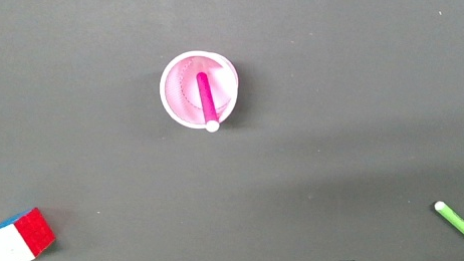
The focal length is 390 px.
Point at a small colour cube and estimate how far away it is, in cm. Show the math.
Pixel: (13, 242)
Endpoints: (5, 221), (29, 260)
Size in pixels = sqrt((29 - 5)^2 + (260 - 221)^2) = 46 px
Real size ≈ 6.6 cm
Distance from the camera = focal length * real size / size in pixels = 390 * 6.6 / 46 = 56.0 cm
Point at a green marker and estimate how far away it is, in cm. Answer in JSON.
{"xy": [446, 212], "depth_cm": 57.1}
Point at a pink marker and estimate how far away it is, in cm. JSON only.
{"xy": [212, 125], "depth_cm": 44.4}
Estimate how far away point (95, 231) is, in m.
0.604
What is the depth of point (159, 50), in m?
0.535
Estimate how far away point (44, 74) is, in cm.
54.6
